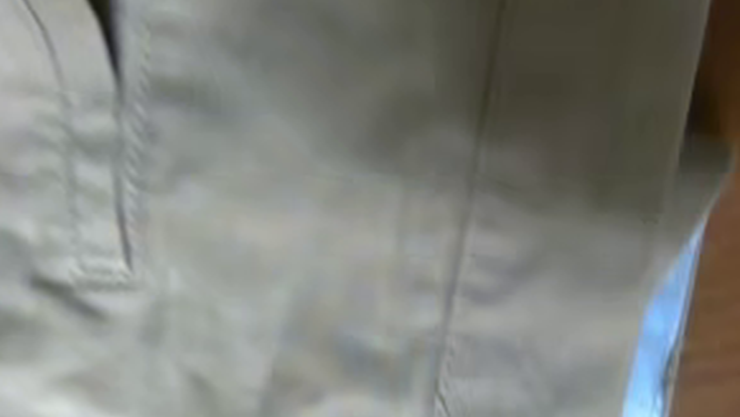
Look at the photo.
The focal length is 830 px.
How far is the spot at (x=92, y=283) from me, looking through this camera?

Roughly 17.9 cm

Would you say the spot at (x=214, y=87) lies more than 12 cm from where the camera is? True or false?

True

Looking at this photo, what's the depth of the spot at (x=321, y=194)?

Roughly 16.5 cm

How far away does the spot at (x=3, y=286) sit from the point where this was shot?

Roughly 18.3 cm

